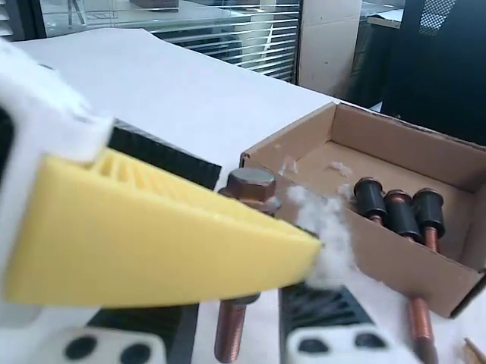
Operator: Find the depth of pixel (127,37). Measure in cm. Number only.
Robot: 61.1
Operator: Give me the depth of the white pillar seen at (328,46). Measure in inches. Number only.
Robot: 49.3
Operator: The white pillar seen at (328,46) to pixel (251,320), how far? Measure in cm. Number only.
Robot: 124.9
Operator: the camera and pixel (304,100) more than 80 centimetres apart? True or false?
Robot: False
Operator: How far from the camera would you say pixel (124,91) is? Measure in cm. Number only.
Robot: 41.1
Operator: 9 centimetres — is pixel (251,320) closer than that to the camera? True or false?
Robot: False
